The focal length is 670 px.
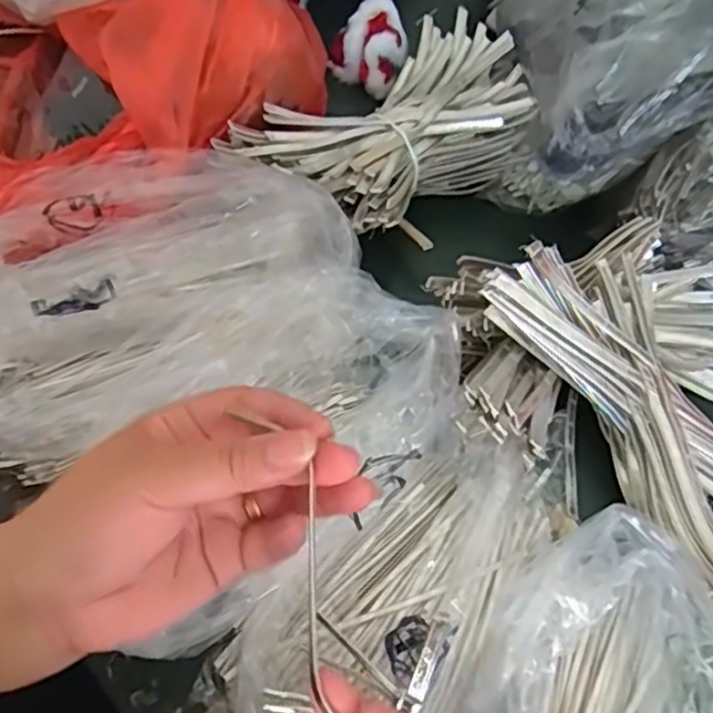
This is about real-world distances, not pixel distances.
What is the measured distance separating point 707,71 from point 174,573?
0.428 meters

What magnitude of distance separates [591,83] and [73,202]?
367 mm

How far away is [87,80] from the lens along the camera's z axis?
494 millimetres

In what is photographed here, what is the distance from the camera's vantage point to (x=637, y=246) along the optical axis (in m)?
0.460

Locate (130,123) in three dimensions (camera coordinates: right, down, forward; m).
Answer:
(-0.157, -0.162, 0.467)

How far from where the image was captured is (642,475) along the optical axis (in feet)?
1.363

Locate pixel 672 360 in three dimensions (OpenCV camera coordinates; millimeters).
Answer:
(224, 3, 473)

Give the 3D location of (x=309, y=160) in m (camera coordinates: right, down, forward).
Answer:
(-0.034, -0.142, 0.487)

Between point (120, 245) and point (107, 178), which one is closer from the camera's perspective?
point (120, 245)

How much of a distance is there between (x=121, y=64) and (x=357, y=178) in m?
0.177

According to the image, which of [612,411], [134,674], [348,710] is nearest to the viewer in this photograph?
[348,710]

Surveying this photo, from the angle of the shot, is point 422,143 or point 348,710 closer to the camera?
point 348,710

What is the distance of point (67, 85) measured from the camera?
1.648 feet

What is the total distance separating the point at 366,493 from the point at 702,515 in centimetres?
25.6

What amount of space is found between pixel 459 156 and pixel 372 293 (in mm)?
194

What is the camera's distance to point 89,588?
0.239m

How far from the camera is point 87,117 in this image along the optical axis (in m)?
0.492

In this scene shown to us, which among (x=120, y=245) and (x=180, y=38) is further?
(x=180, y=38)

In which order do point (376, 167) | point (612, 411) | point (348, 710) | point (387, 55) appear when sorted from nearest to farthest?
point (348, 710)
point (612, 411)
point (376, 167)
point (387, 55)

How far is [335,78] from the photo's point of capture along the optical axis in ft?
2.081

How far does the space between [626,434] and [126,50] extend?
0.419 metres

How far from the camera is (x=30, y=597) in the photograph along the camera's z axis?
23.5 cm

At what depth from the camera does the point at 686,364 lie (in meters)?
0.477
